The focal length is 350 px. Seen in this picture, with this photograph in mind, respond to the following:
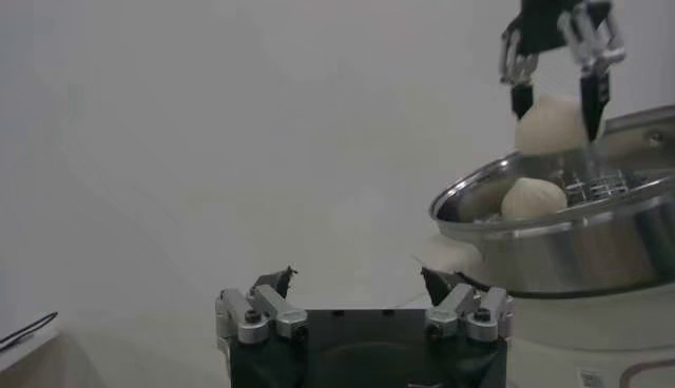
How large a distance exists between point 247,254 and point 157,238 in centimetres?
15.9

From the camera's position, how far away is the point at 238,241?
2.087ft

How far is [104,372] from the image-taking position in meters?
0.636

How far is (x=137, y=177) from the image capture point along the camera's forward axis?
595mm

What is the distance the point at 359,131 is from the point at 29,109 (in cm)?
54.4

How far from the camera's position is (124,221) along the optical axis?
0.601 m

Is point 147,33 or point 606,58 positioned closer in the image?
point 606,58

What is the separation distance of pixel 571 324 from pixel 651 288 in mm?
63

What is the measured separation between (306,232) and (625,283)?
481 mm

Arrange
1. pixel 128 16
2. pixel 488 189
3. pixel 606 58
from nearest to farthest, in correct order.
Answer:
pixel 606 58
pixel 488 189
pixel 128 16

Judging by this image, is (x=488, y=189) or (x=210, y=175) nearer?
(x=488, y=189)

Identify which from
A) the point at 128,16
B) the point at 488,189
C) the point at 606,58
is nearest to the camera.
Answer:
the point at 606,58

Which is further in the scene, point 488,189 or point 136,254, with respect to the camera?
point 136,254

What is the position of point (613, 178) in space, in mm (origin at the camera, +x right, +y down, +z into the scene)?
(342, -21, 428)

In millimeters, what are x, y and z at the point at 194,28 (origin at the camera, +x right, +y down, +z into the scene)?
(-240, -276, 570)

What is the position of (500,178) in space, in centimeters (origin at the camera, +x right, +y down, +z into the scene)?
(22.4, -2.3, 48.1)

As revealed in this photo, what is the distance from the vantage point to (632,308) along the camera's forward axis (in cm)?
26.4

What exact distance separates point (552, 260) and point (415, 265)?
43.0 centimetres

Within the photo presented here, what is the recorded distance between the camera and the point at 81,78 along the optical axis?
22.05 inches

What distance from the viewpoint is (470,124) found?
25.81 inches

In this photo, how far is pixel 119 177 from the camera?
0.591 m

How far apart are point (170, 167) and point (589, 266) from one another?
1.967 ft

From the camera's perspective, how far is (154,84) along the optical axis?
22.71 inches
